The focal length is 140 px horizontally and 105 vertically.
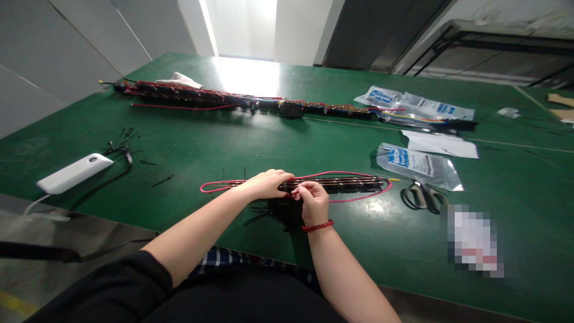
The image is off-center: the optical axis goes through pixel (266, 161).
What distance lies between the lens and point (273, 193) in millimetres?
311

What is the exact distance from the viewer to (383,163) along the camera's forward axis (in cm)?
44.4

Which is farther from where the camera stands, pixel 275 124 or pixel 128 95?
pixel 128 95

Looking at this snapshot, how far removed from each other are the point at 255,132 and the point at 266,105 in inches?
8.44

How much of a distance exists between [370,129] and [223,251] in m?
0.74

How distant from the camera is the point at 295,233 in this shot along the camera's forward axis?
0.33m

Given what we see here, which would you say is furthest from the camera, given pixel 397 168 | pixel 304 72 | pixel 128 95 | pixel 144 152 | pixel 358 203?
pixel 304 72

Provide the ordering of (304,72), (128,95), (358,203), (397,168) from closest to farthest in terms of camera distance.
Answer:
1. (358,203)
2. (397,168)
3. (128,95)
4. (304,72)

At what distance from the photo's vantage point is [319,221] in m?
0.29

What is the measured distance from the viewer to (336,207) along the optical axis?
37.3 centimetres

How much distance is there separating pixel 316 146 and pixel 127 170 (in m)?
0.62

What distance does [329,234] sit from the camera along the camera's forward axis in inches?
11.09

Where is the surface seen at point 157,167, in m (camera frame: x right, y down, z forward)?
(-0.347, 0.026, 0.456)

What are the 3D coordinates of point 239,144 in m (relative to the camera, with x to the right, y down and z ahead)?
(-0.096, -0.077, 0.506)

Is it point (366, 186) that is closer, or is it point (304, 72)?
point (366, 186)

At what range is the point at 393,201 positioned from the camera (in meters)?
0.38

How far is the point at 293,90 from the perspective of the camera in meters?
0.72

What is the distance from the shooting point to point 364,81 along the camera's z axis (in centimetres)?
77.2

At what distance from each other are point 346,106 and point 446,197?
499 millimetres

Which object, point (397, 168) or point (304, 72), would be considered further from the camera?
point (304, 72)

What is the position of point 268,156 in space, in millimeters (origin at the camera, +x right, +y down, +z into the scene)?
(8, -19, 472)

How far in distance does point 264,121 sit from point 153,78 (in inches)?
28.52

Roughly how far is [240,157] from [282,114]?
0.31 meters
